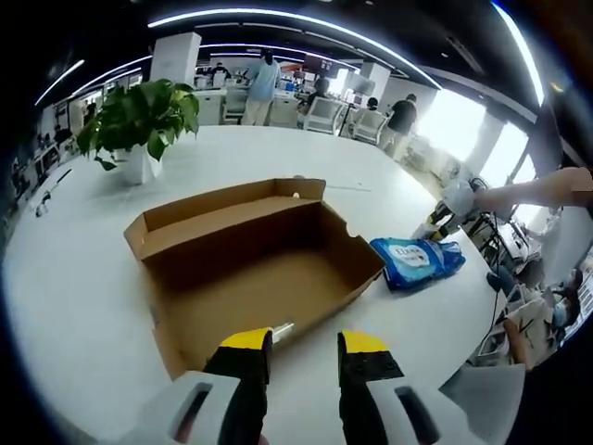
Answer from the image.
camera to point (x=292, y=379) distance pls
0.206 meters from the camera.
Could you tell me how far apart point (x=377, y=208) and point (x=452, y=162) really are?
Just about 4.287 meters.
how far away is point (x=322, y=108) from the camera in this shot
I'd say 2.065 meters.
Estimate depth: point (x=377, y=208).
About 0.542 meters.
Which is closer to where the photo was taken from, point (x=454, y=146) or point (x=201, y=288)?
Looks like point (x=201, y=288).
